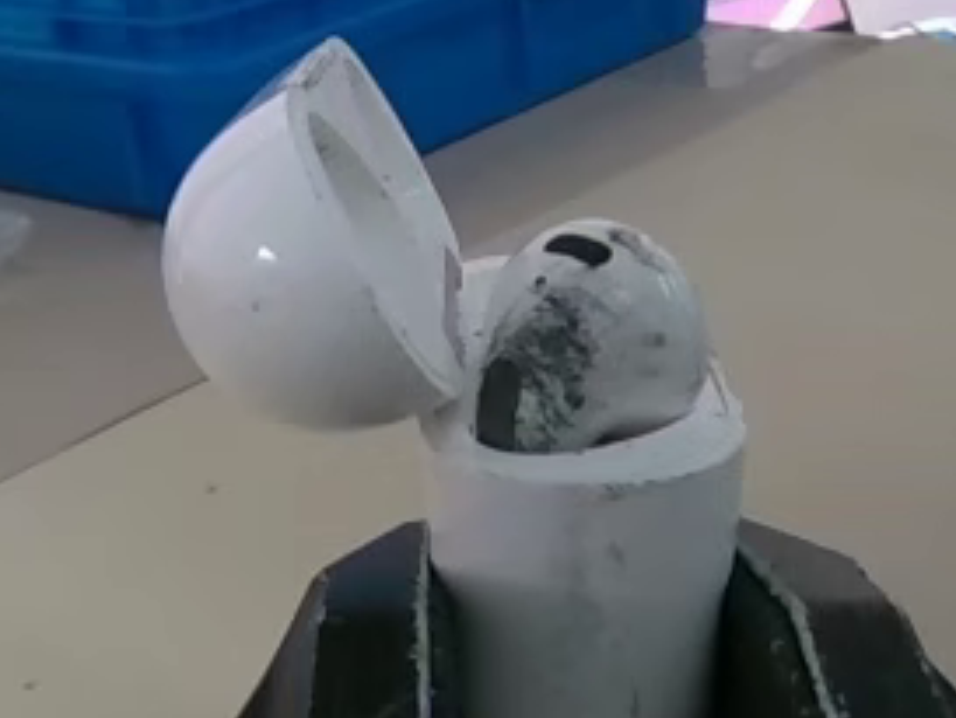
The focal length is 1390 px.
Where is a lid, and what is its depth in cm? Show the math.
Pixel: (309, 260)
Opposite edges: (238, 121), (388, 422)
Size in the image = √((388 − 238)² + (422 − 121)²) = 336 px
True size ≈ 1.9 cm
Distance from the camera = focal length × true size / size in the image = 1390 × 1.9 / 336 = 7.9 cm
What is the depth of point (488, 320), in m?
0.080
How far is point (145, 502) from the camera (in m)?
0.302
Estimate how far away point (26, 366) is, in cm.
37.3
